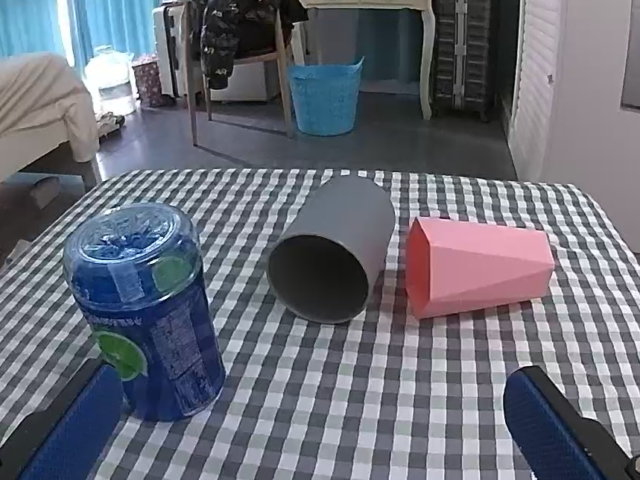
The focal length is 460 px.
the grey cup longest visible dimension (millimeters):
112
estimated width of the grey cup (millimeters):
65
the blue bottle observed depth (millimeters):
191
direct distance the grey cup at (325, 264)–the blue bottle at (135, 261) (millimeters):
176
